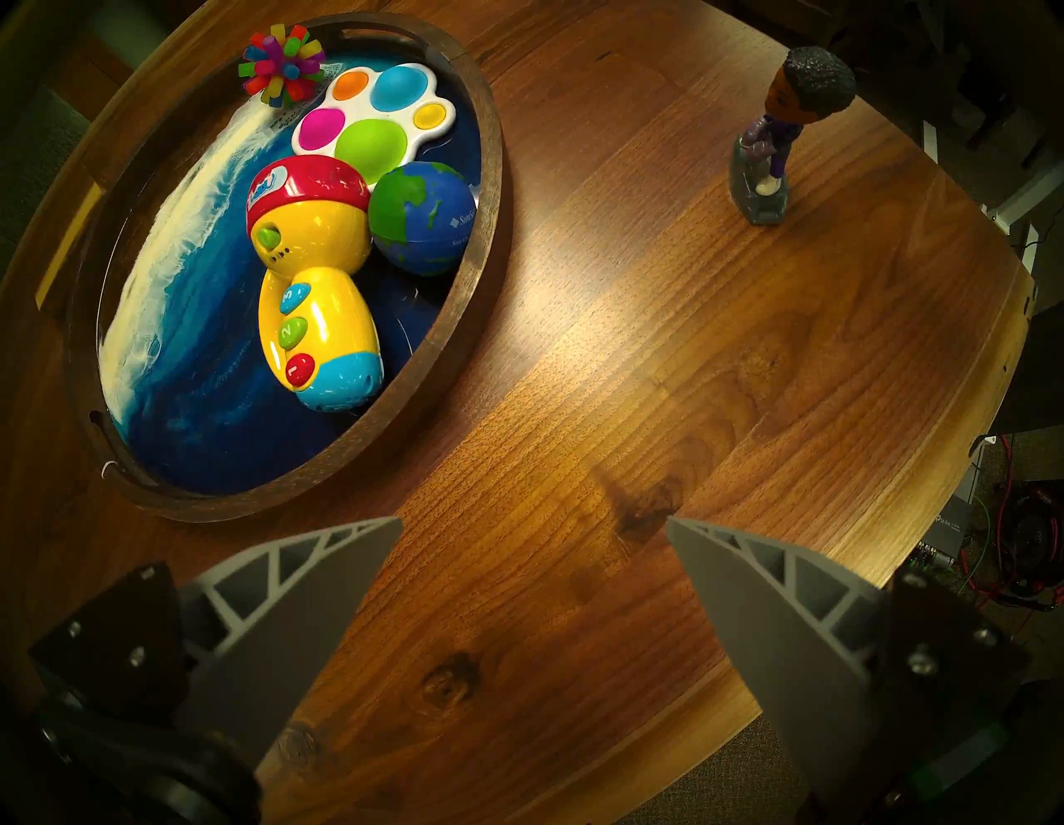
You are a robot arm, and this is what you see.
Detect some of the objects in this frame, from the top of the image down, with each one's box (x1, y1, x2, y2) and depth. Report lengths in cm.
colorful spiky ball: [239, 24, 325, 108]; 25.5 cm
bobblehead figurine: [730, 47, 856, 225]; 16.1 cm
white pop fidget toy: [292, 63, 456, 190]; 26.5 cm

